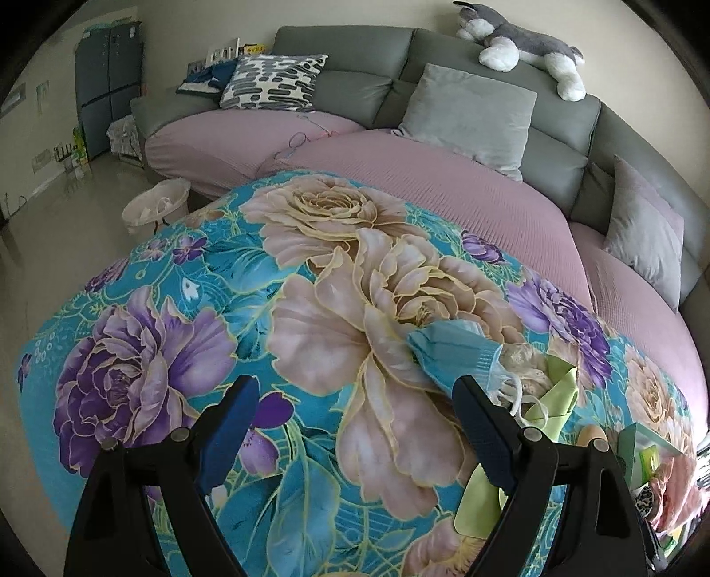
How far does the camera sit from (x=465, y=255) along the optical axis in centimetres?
32.3

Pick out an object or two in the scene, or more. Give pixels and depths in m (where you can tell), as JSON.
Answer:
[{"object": "green cloth", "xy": [554, 394], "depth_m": 0.160}, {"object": "grey sofa", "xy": [355, 61]}, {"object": "plush dog", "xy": [524, 45]}, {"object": "white bin", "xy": [155, 208], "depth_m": 0.643}, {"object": "floral blanket", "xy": [186, 275], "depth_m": 0.234}, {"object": "mask", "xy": [448, 350], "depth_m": 0.185}]

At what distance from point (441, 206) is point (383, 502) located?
42.0cm

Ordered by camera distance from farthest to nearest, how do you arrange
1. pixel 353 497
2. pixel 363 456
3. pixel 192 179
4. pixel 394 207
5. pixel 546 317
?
pixel 192 179
pixel 394 207
pixel 546 317
pixel 363 456
pixel 353 497

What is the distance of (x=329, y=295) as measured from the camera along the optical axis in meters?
0.245

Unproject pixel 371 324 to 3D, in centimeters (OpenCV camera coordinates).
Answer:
(1.5, 1.6, 23.3)

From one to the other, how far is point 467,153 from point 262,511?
2.701ft

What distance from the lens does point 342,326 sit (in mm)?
227

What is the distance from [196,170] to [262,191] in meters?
0.519

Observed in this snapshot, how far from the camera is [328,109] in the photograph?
0.867 metres

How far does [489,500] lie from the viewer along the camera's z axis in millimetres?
147

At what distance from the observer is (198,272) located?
9.43 inches

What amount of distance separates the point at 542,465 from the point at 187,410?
208 millimetres

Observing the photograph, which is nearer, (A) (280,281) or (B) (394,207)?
(A) (280,281)

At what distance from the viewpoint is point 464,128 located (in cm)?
60.6

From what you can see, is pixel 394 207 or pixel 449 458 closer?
pixel 449 458

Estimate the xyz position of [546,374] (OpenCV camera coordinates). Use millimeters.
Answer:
(162, 58, 182)

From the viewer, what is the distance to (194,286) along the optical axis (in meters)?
0.230
